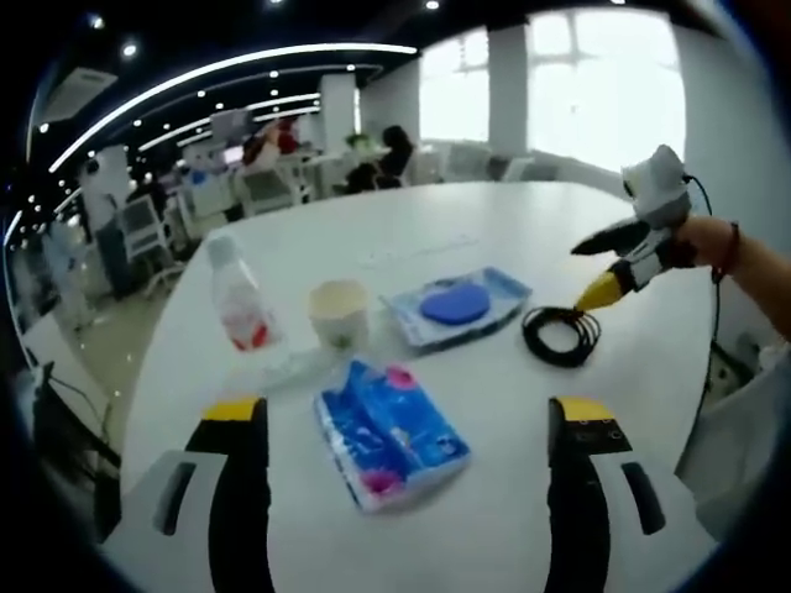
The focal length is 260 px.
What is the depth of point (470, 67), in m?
2.531
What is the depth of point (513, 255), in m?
0.518
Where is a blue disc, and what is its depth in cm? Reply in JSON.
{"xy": [462, 303], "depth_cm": 36.7}
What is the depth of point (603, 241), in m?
0.267
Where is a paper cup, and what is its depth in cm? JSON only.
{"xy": [339, 302], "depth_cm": 27.1}
